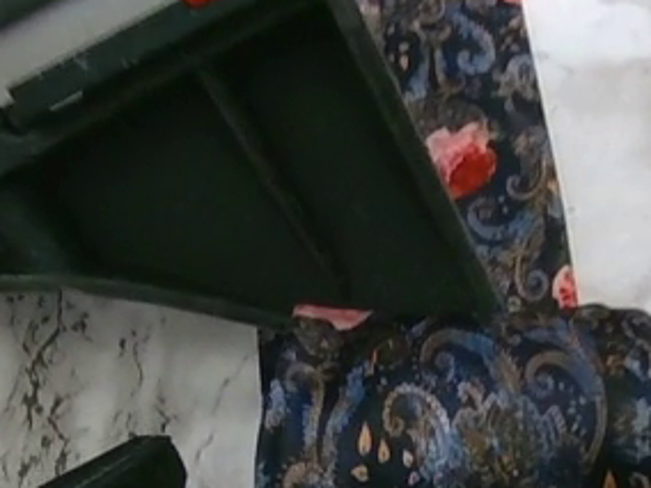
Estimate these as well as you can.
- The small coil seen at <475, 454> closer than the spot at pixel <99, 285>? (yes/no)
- yes
